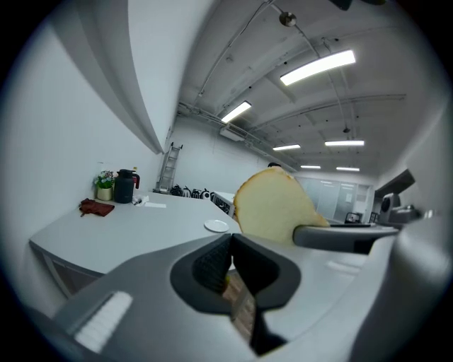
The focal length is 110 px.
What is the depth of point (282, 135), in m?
4.266
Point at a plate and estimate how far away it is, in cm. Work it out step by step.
Position in the image: (216, 225)
Opposite edges: (203, 225), (228, 227)
Size in pixels = √((228 - 203)² + (227 - 225)²) = 25 px
True size ≈ 15.1 cm
Distance from the camera = focal length · true size / size in pixels = 110 · 15.1 / 25 = 66.4 cm
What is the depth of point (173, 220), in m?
0.554
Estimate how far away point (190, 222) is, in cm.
59.1
